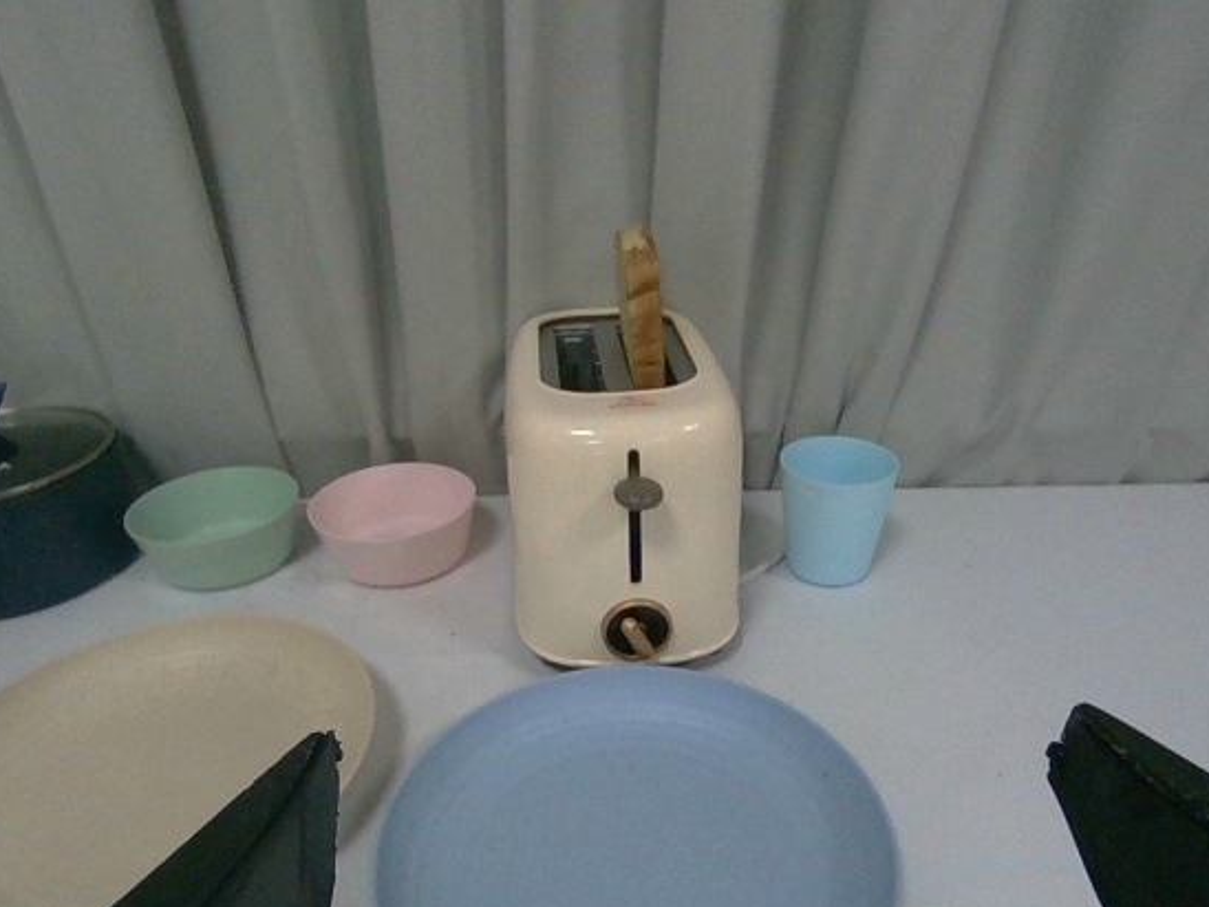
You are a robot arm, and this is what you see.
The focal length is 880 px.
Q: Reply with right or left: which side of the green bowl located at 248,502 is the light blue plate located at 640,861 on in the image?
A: right
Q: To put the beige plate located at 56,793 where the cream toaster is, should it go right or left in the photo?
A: right
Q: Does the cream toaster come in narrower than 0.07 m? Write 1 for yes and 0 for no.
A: 0
